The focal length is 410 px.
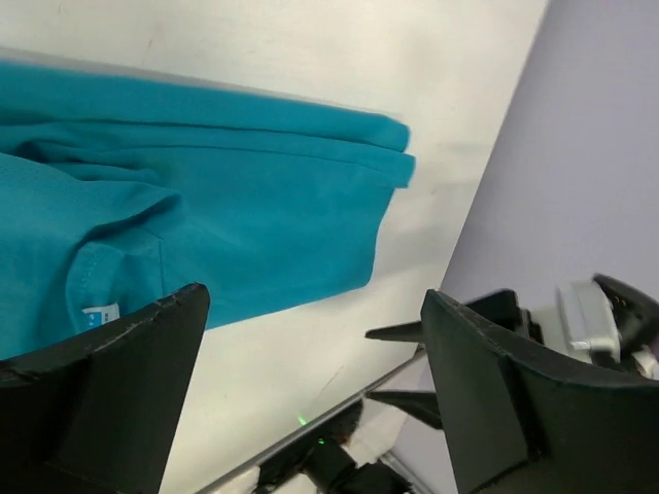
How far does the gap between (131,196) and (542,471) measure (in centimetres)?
21.4

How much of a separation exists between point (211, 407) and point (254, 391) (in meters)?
0.052

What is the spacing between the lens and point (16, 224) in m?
0.179

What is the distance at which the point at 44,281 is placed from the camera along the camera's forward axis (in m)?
0.202

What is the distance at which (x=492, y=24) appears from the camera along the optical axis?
425 millimetres

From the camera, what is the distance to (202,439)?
1.349 ft

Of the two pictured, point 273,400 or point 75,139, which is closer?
point 75,139

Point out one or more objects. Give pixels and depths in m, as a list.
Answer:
- small pale label (98, 314): 0.228 m

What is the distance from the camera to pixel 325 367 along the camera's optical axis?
0.522 metres

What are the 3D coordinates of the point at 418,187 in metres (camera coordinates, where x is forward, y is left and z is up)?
(0.473, -0.104, 0.074)

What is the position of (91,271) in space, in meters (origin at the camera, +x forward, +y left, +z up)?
(0.218, 0.130, -0.011)

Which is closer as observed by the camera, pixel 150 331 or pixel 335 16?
pixel 150 331

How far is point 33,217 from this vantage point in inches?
7.20

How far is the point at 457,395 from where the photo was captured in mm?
109

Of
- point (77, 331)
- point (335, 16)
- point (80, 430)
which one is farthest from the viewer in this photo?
point (335, 16)

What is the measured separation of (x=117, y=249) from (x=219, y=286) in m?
0.105

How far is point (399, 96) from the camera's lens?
374mm

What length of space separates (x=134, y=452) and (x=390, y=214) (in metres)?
0.391
